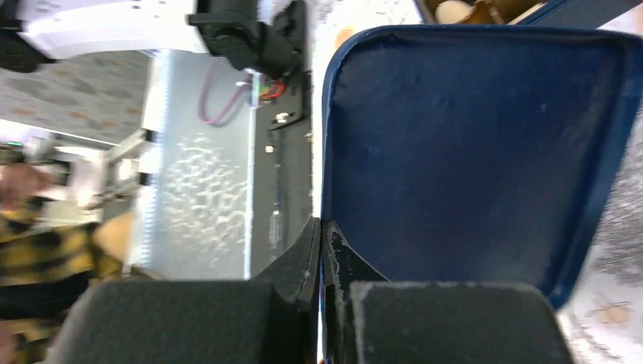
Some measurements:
(1) Give me the range from the camera to pixel (182,36).
Solution: 37.4 centimeters, roughly.
(2) Which one is more distant from the lens: pixel (167,112) or pixel (445,134)?
Solution: Probably pixel (167,112).
(3) farther from camera: pixel (300,230) or pixel (80,187)?
Solution: Pixel (80,187) is more distant.
